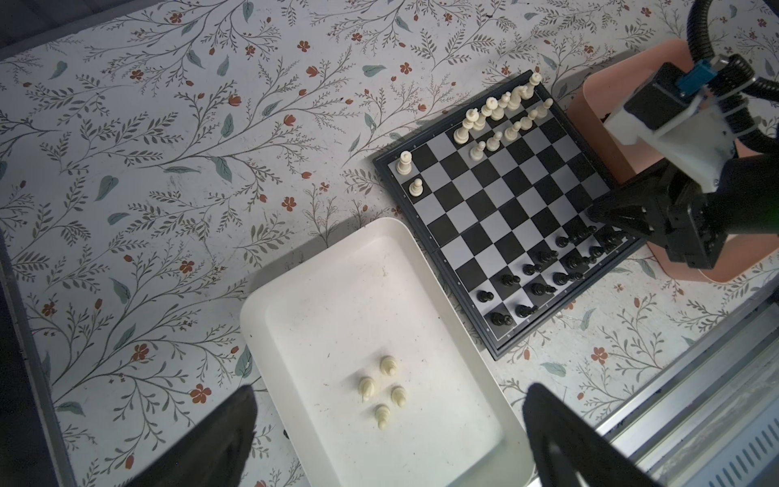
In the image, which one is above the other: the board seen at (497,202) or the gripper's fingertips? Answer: The board seen at (497,202)
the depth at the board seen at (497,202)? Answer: 0.322 m
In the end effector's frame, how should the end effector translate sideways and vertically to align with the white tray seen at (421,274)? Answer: 0.038 m to the right, 0.077 m down
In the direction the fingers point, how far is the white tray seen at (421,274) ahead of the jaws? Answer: 0.196 m
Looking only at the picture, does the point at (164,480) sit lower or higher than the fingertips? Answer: Lower
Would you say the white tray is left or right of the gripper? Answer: Right
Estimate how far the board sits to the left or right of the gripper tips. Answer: 0.131 m to the right
